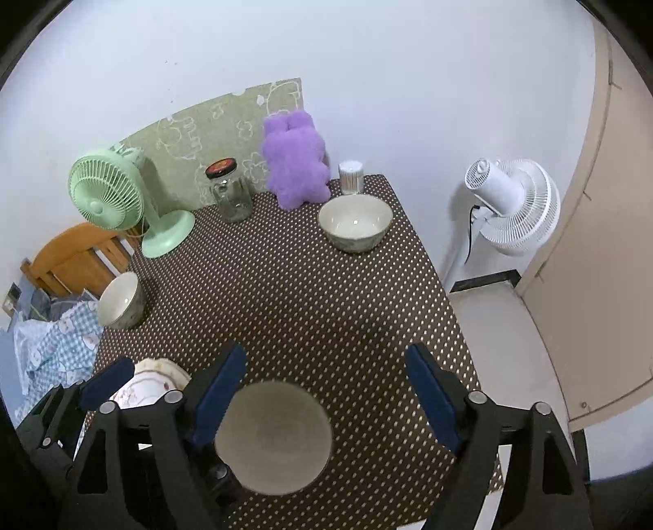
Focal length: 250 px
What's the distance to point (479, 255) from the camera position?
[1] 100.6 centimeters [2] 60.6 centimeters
1
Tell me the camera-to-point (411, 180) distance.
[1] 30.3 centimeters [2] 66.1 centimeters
2
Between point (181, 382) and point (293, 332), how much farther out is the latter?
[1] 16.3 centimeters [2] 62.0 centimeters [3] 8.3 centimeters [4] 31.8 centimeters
3
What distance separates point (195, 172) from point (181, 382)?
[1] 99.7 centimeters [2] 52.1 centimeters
2
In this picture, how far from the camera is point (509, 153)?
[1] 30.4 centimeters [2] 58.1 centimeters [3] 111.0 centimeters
2
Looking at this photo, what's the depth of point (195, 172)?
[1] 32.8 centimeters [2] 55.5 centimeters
2
